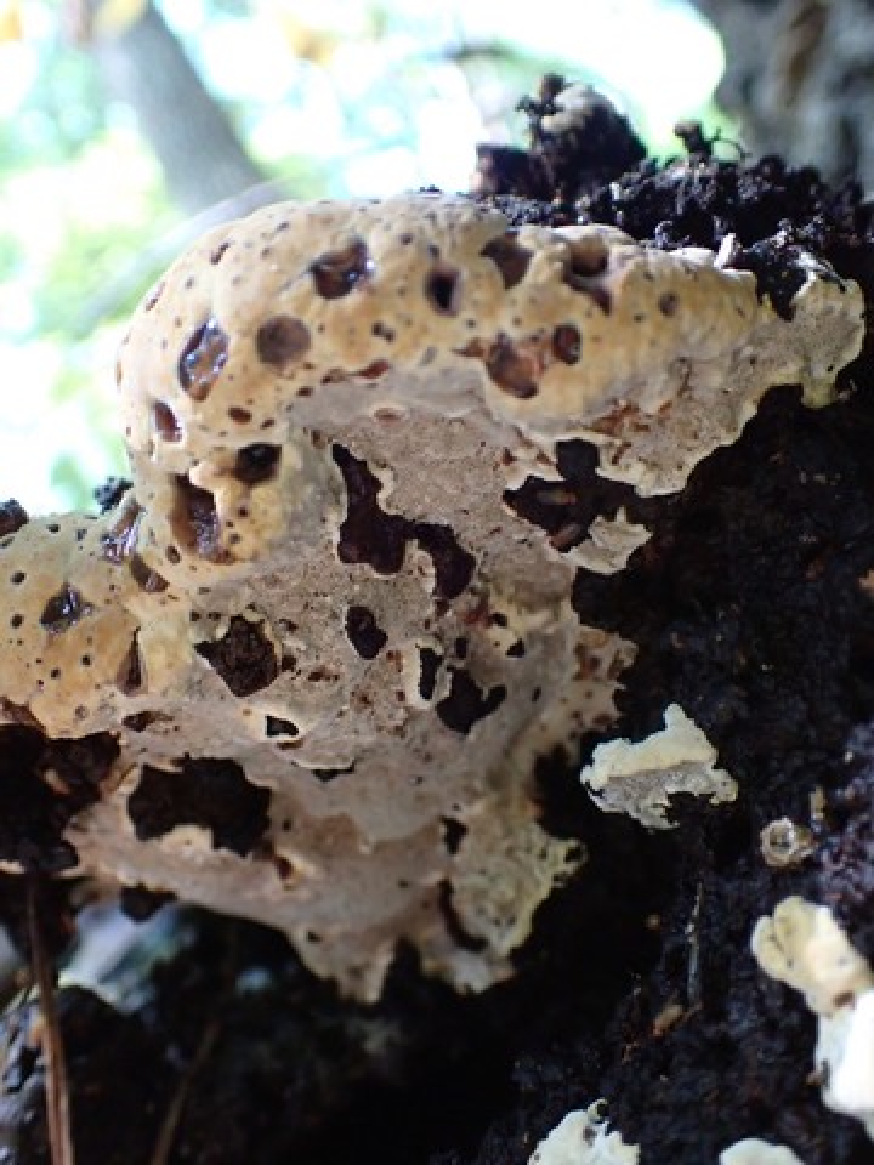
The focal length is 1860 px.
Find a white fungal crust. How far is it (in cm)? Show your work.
Location: (656, 773)
Opposite edges: (586, 785), (717, 758)
Size in the image = √((717 - 586)² + (785 - 758)²) = 134 px
True size ≈ 1.5 cm
Distance = focal length · true size / size in the image = 1860 · 1.5 / 134 = 20.8 cm
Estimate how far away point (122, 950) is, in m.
0.27
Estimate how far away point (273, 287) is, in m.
0.18
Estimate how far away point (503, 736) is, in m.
0.23
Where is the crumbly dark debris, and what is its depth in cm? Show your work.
Location: (559, 151)
Opposite edges: (479, 173), (634, 134)
Size in the image = √((634 - 479)² + (173 - 134)²) = 160 px
True size ≈ 2.0 cm
Distance = focal length · true size / size in the image = 1860 · 2.0 / 160 = 23.2 cm
